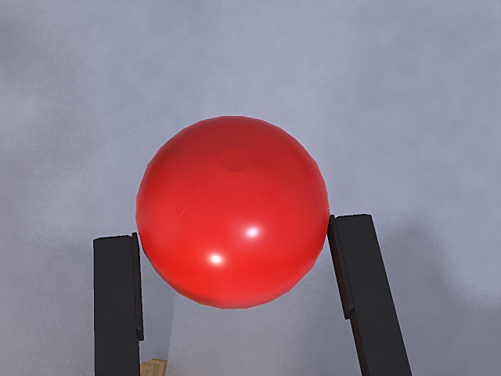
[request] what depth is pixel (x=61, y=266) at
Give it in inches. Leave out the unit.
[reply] 43.4
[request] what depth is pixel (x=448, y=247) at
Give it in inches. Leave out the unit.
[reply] 43.5
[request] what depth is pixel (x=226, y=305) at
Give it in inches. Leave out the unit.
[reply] 9.9
